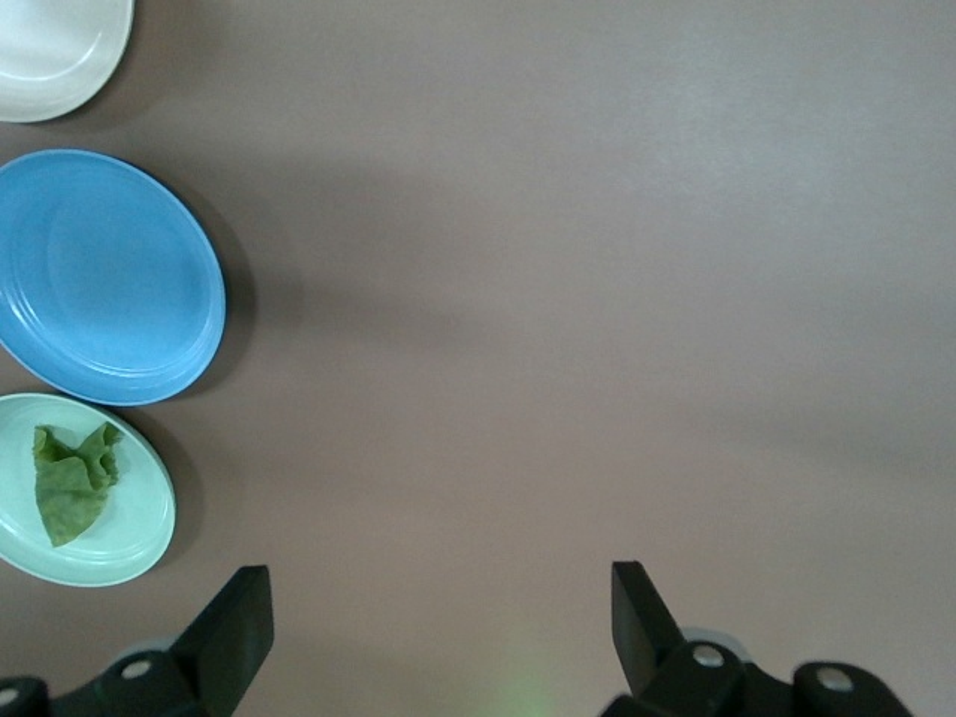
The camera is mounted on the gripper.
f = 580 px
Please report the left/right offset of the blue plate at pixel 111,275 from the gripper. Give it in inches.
Roughly 11.0 inches to the left for the blue plate at pixel 111,275.
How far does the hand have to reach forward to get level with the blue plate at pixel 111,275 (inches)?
Something like 12.0 inches.
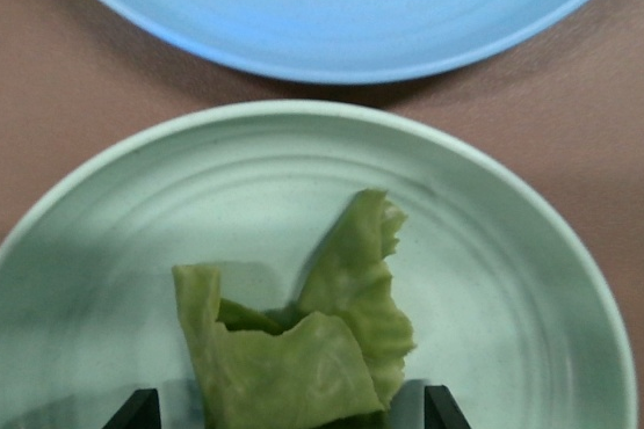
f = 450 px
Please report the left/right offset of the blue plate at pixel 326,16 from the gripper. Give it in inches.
Roughly 0.5 inches to the right for the blue plate at pixel 326,16.
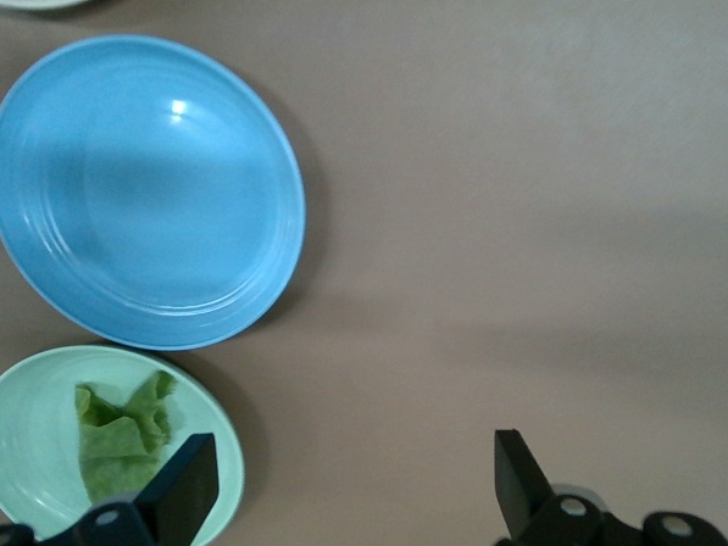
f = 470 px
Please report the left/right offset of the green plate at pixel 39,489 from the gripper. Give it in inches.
Roughly 10.5 inches to the left for the green plate at pixel 39,489.
